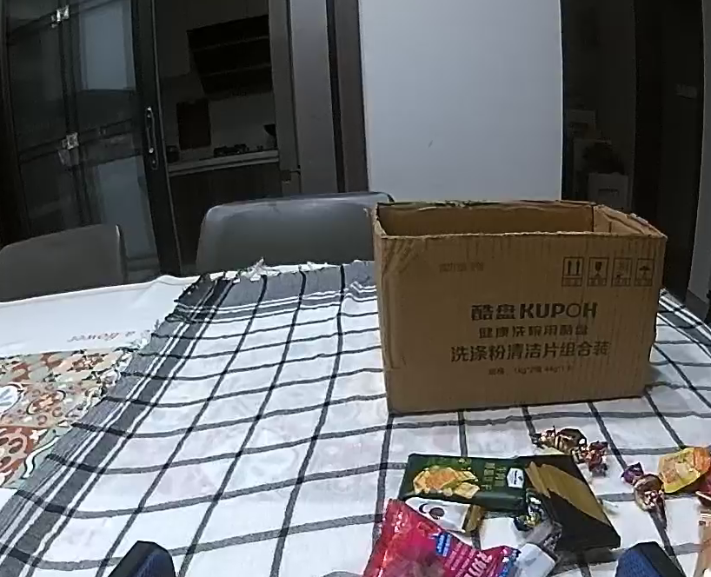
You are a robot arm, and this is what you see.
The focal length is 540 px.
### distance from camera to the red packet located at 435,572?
Approx. 24.2 cm

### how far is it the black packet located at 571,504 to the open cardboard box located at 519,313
Approx. 16.3 cm

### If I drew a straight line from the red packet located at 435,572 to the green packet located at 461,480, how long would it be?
Approx. 9.4 cm

